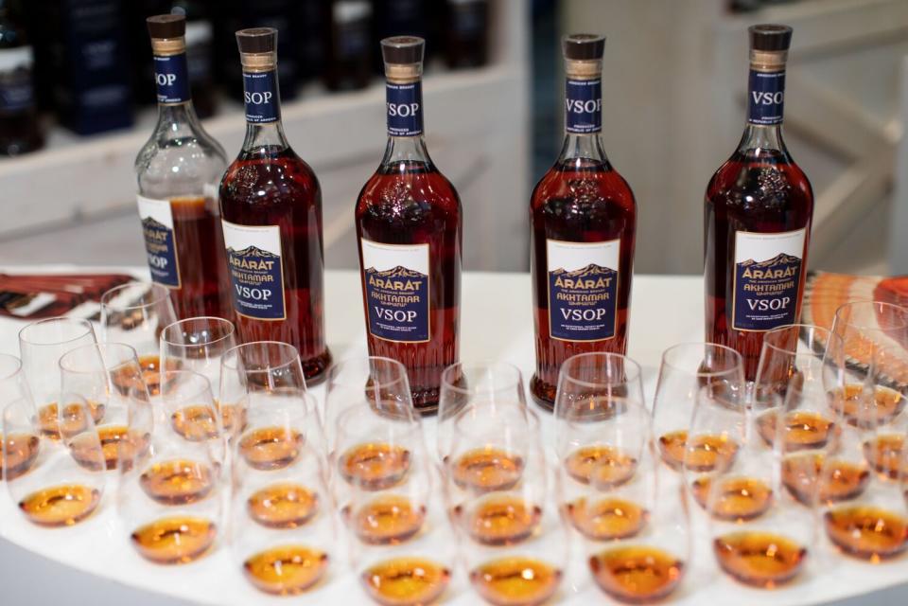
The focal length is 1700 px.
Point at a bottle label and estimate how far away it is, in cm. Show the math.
Pixel: (396, 291)
Endpoints: (389, 244), (405, 342)
Apparent span = sqrt((405 - 389)^2 + (342 - 244)^2) = 99 px
True span: about 7.4 cm
Distance from the camera = focal length * true span / apparent span = 1700 * 7.4 / 99 = 127.1 cm
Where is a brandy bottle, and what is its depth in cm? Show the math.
Pixel: (410, 238)
Endpoints: (401, 36), (421, 411)
Apparent span = sqrt((421 - 401)^2 + (411 - 36)^2) = 376 px
True span: about 28.3 cm
Distance from the camera = focal length * true span / apparent span = 1700 * 28.3 / 376 = 128.0 cm
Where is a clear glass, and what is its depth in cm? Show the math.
Pixel: (283, 497)
Endpoints: (277, 389), (287, 594)
Apparent span = sqrt((287 - 277)^2 + (594 - 389)^2) = 205 px
True span: about 13.0 cm
Distance from the camera = focal length * true span / apparent span = 1700 * 13.0 / 205 = 107.8 cm
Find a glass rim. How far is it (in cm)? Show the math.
Pixel: (704, 346)
Endpoints: (662, 354), (743, 362)
Apparent span = sqrt((743 - 662)^2 + (362 - 354)^2) = 81 px
True span: about 5.6 cm
Distance from the camera = focal length * true span / apparent span = 1700 * 5.6 / 81 = 117.5 cm
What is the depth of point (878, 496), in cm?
110.8
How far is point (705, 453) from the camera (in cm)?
112.2
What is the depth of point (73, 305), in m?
1.536
